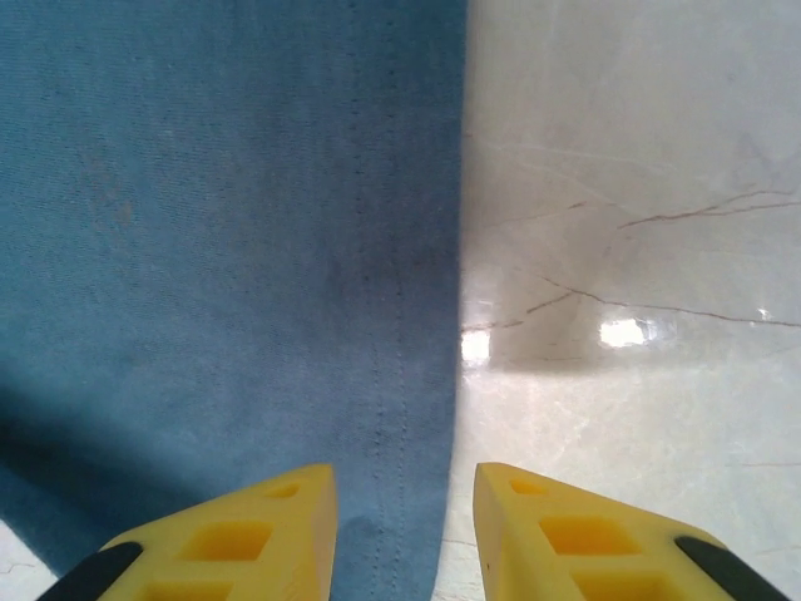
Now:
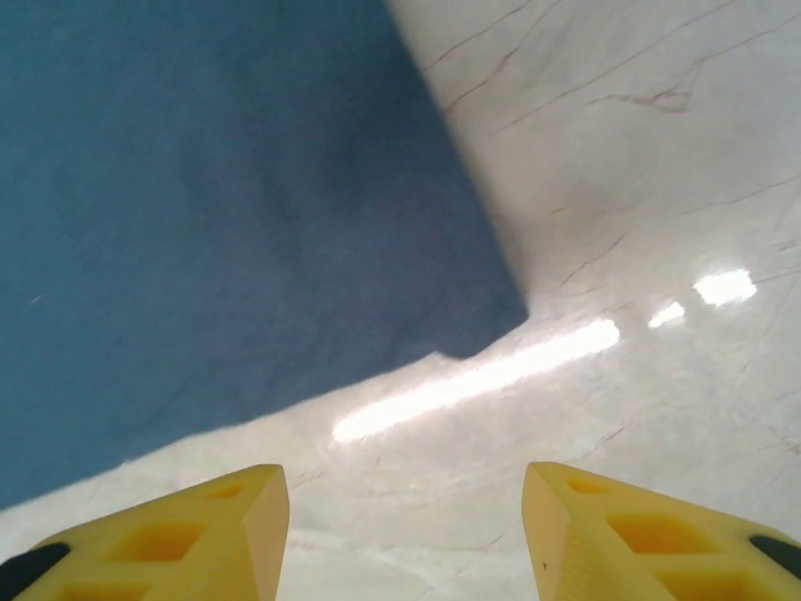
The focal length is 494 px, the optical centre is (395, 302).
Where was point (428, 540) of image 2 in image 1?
out of view
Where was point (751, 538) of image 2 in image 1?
on the gripper
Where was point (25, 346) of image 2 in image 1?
[252, 331]
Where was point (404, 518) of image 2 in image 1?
out of view
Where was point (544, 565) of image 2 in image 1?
on the gripper
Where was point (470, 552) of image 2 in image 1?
out of view
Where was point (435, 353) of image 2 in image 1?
out of view
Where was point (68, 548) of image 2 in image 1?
on the gripper
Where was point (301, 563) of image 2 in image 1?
out of view
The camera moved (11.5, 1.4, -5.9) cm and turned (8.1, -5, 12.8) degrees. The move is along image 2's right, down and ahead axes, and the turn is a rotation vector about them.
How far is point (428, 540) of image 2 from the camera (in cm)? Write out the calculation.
Match in image 1: out of view, so can't triangulate
Depth ≈ 17.5 cm
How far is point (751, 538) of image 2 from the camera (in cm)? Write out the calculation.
Match in image 1: it moves with the camera, so can't triangulate
Depth ≈ 6.2 cm
